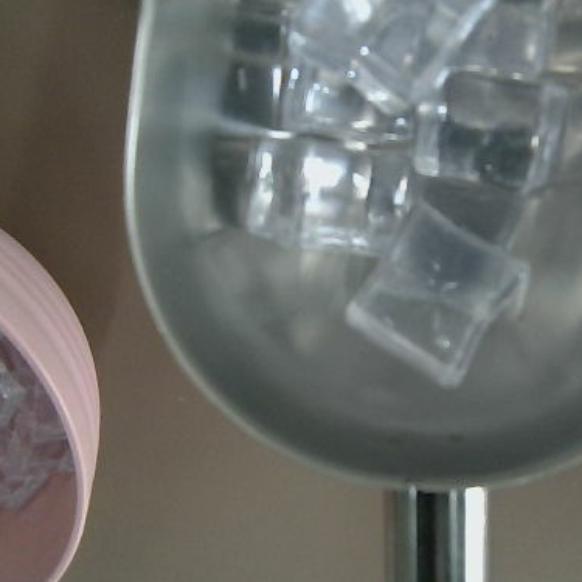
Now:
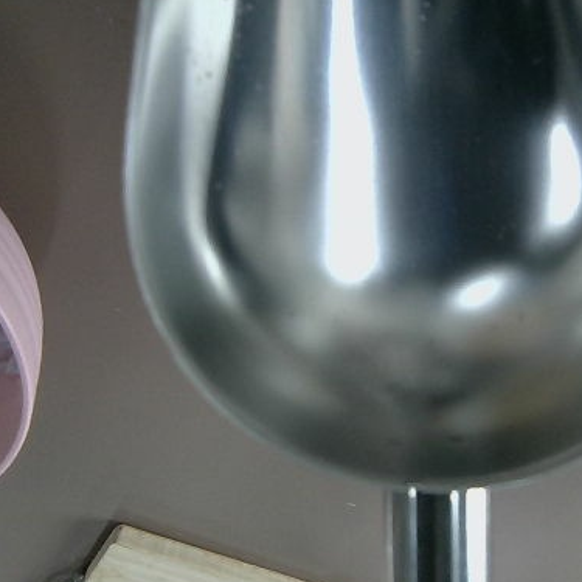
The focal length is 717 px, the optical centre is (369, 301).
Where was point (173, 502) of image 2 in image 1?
out of view
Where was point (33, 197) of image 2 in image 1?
[92, 276]
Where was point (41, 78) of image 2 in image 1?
[103, 145]
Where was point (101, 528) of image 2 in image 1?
out of view
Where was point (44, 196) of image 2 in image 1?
[104, 274]
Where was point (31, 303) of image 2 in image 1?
[89, 387]
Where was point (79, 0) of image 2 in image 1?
hidden
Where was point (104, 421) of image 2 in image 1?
[164, 529]
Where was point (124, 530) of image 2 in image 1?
out of view
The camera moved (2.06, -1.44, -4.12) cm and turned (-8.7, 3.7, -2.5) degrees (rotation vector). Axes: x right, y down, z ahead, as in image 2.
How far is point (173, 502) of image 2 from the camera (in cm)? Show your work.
Match in image 1: out of view, so can't triangulate
Depth by eye ~ 48.1 cm
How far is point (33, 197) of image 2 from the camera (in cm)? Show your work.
Match in image 1: (92, 276)
Lens distortion: small
With the camera's turn undone = (92, 276) rotated by (8.7, -3.7, 2.5) degrees = (35, 149)
Parallax in y = 149 - 197 = -48 px
Pixels from centre = 149 - 301 = -152 px
Depth = (focal length * move down - pixels from centre * move ahead) / parallax = (717 * (-1.44) - (-152) * (-4.12)) / (-48) = (-1032.48 - 626.24) / (-48) = -1658.72 / (-48) = 34.6 cm
